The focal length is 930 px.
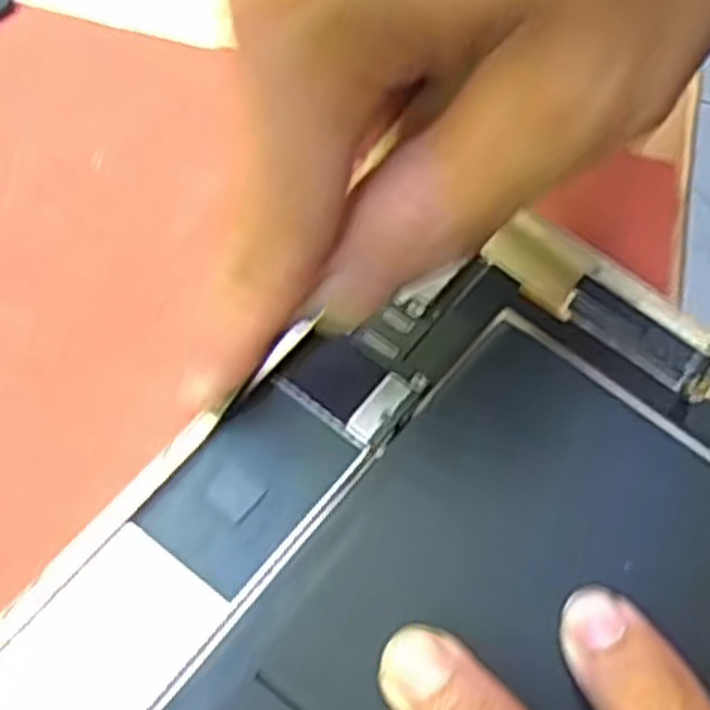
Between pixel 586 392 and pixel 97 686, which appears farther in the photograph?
pixel 586 392

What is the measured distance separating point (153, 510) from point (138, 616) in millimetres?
20

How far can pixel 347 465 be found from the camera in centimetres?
18.7

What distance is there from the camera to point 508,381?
0.656ft

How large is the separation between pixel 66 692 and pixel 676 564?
0.118 m

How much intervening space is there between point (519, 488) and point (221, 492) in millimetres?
60

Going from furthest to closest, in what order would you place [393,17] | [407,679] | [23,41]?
[23,41] → [407,679] → [393,17]

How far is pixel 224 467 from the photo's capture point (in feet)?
0.600

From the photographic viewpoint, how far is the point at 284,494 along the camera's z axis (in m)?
0.183

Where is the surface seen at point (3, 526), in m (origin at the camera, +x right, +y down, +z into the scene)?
(-0.066, 0.033, 0.174)

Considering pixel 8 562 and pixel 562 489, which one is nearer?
pixel 8 562

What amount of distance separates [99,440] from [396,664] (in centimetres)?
7.3

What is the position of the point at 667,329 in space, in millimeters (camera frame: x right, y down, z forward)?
(70, -6, 208)

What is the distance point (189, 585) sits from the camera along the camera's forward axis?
0.172 metres

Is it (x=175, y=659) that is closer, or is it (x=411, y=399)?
(x=175, y=659)

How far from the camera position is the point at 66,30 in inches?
9.27

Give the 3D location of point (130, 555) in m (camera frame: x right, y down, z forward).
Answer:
(-0.042, 0.038, 0.173)

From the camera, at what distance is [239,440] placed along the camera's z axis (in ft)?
0.610

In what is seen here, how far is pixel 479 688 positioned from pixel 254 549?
5.0 centimetres

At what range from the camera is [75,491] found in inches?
7.03

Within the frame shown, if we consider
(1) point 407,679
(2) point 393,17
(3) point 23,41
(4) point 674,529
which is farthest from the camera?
(3) point 23,41

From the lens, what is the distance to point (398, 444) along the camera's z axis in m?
0.190

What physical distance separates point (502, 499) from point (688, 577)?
39mm
